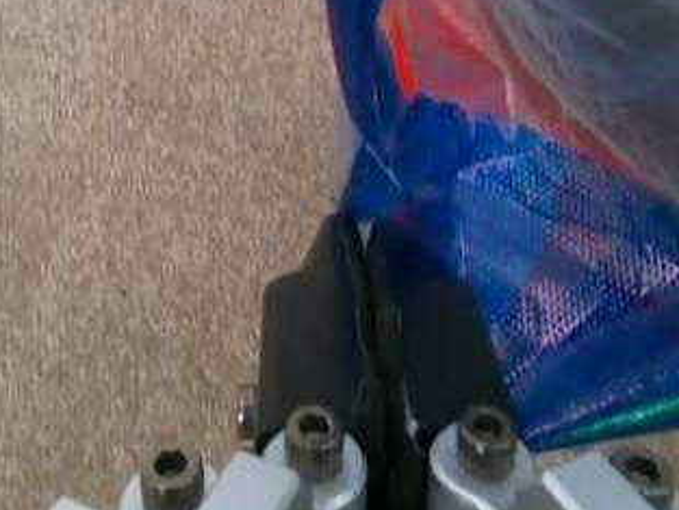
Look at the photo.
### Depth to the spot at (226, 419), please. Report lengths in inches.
About 11.6 inches.

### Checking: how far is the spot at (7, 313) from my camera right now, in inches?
About 11.5 inches.

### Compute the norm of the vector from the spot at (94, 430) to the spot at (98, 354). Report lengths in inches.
About 1.0 inches.

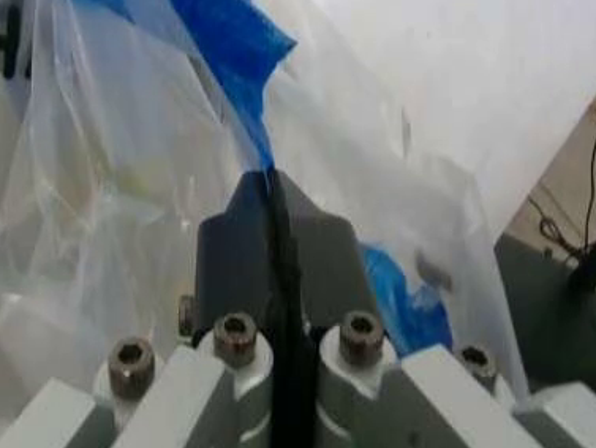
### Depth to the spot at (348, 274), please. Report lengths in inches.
About 4.2 inches.

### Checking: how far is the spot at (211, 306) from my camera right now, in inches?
About 3.8 inches.

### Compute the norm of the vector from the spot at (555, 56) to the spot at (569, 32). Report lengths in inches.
About 0.7 inches.

